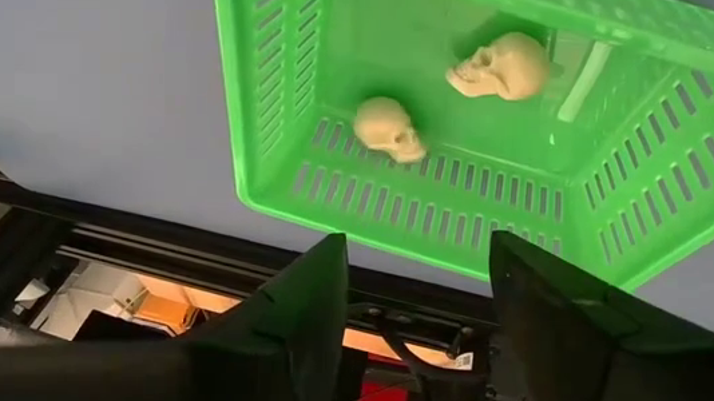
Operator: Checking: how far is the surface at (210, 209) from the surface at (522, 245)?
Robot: Around 25.0 centimeters, point to point.
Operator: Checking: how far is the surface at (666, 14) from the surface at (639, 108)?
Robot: Around 5.4 centimeters, point to point.
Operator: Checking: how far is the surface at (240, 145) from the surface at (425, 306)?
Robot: Around 19.7 centimeters, point to point.
